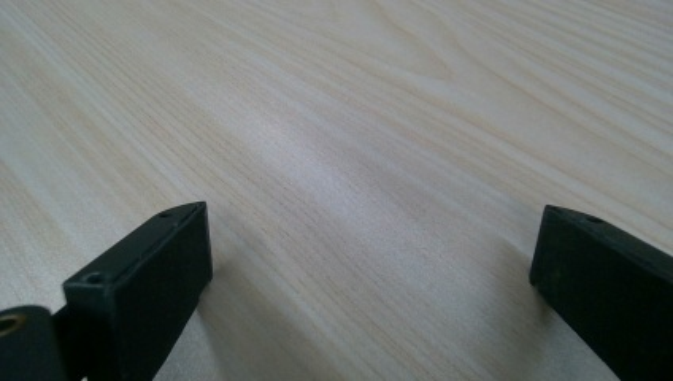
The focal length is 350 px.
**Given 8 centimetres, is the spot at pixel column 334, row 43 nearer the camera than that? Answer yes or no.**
no

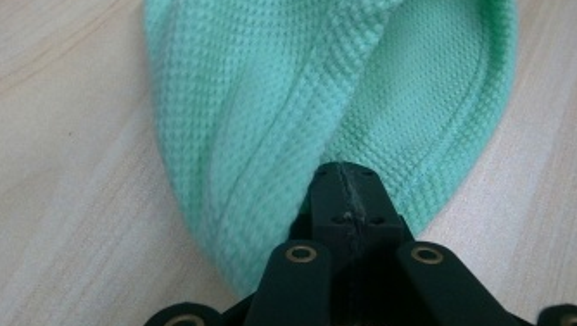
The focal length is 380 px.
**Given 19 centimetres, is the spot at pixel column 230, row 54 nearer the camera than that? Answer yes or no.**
yes

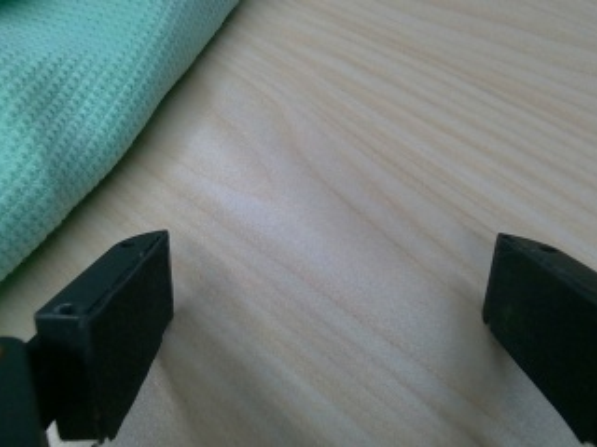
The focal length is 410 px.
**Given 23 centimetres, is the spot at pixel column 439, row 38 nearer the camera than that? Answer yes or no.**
yes

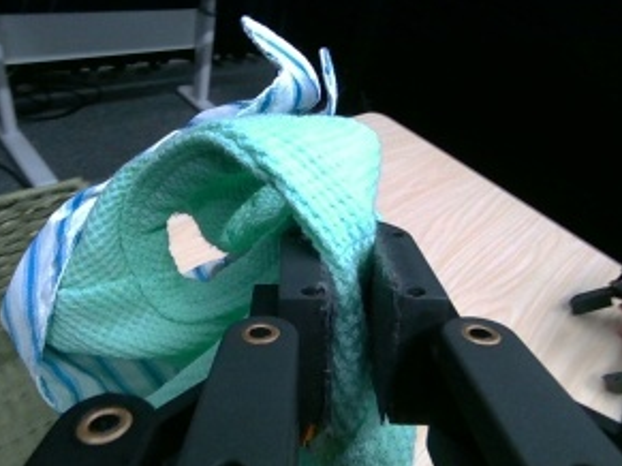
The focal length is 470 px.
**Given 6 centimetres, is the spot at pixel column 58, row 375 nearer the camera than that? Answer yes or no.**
no

